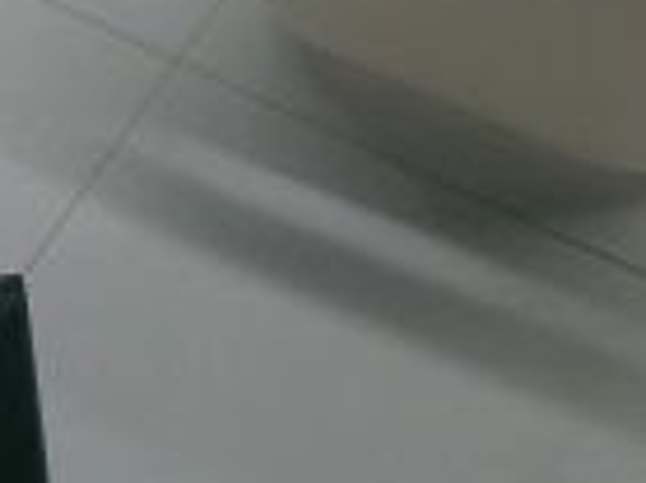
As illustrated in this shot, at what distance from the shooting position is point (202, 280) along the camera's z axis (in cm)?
17.2

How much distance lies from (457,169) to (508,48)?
0.036 meters

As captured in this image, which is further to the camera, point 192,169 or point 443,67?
point 192,169

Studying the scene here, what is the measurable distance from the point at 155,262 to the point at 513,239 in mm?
61

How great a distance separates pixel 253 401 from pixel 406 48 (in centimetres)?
6.1

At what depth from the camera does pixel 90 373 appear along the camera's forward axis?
16.9cm

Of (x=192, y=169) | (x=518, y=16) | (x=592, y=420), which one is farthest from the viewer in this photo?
(x=192, y=169)

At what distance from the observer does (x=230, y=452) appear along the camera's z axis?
0.160 meters

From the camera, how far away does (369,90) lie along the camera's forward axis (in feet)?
0.594

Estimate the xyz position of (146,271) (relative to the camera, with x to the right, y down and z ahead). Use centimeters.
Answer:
(-2.9, 0.5, 17.5)

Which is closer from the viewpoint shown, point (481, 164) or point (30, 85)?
point (481, 164)

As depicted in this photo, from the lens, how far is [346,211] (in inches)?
6.82

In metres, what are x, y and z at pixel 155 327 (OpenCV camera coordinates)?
(-0.027, 0.014, 0.171)

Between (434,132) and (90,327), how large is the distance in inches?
2.64

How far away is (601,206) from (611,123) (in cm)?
2.4

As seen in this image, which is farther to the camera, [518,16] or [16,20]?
[16,20]

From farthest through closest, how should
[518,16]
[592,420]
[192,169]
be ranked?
[192,169], [592,420], [518,16]

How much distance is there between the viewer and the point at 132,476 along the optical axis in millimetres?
162

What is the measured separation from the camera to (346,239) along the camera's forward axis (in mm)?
171

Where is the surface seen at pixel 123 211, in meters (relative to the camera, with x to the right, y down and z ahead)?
(-0.034, -0.005, 0.180)

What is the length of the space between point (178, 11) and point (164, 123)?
2.4cm

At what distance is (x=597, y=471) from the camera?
15.0 cm

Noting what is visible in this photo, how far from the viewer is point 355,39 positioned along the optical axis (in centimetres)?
16.7
